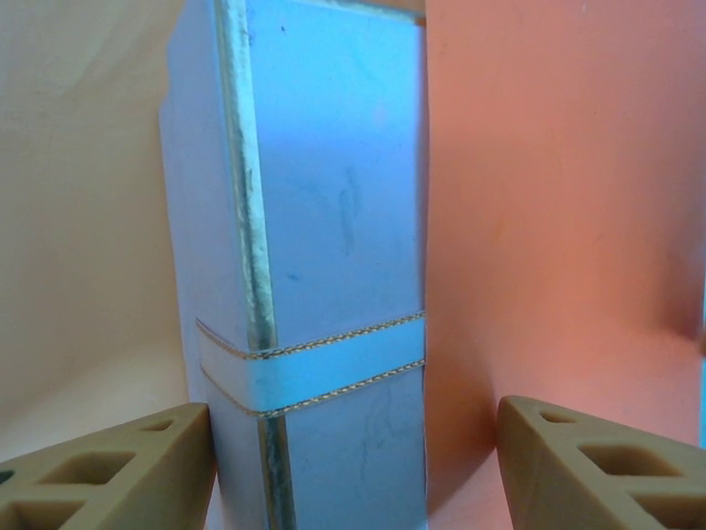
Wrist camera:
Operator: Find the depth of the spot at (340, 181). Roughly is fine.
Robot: 7 centimeters
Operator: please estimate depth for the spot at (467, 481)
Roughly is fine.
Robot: 9 centimeters
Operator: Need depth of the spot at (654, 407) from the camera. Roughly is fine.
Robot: 13 centimeters
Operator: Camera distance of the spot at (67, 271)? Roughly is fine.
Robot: 11 centimeters
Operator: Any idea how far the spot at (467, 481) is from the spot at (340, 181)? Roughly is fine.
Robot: 7 centimeters
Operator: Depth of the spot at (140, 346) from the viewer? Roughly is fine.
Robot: 12 centimeters
